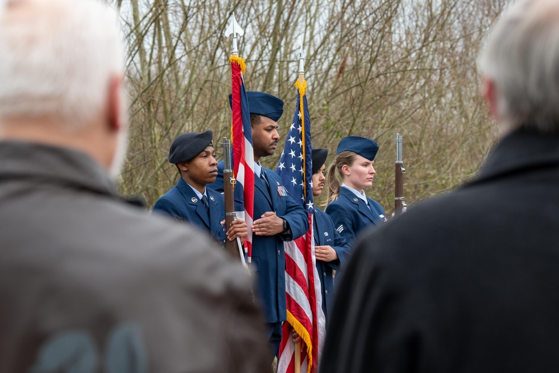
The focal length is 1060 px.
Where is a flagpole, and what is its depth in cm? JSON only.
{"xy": [242, 133], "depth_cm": 468.5}
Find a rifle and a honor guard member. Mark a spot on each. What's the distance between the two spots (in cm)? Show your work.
Rifle: at (230, 201), depth ≈ 447.0 cm
Honor guard member: at (270, 214), depth ≈ 465.4 cm
Offset in the image plane ≈ 17.7 cm
Depth offset = 465.4 - 447.0 = 18.4 cm
Straight-line distance = √(offset in the image plane² + depth offset²) = √(17.7² + 18.4²) = 25.5 cm
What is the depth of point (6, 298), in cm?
238.9
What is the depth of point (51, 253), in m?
2.397
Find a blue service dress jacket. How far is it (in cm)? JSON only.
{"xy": [271, 244], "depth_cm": 474.5}
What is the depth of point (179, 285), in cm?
242.5
